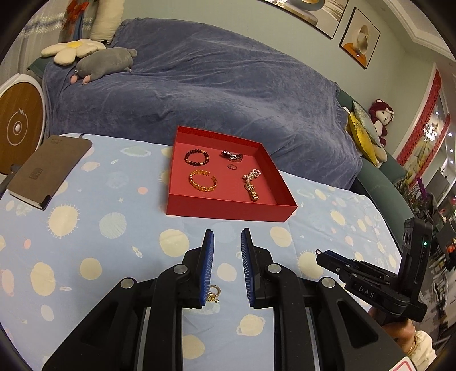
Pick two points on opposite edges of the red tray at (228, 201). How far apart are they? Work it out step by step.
Actual size ~ 25.1 cm
Edges: (170, 170), (283, 181)
Apparent size = sqrt((283 - 170)**2 + (181 - 170)**2) = 114 px
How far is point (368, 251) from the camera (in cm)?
38.7
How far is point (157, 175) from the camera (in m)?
0.33
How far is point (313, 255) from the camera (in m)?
0.32
